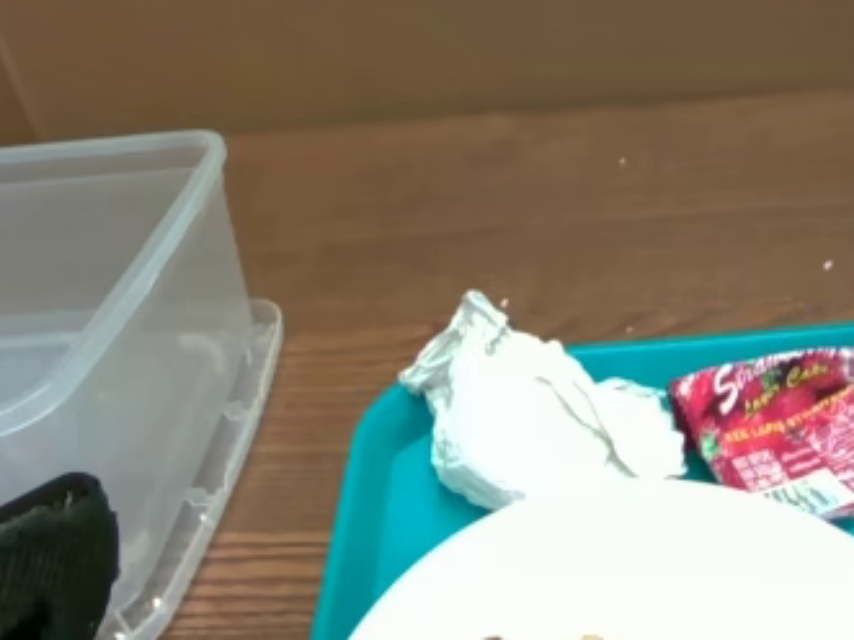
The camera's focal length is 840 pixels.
**If the camera image were accidentally flipped horizontally twice, which side of the gripper would the red wrapper be on, right or left?**
right

**Would turning the camera right swing it toward or away from the white plate @ (679, 569)?**
toward

**If this photo were flipped vertically, would the red wrapper appear on the right or left side of the gripper?**
right

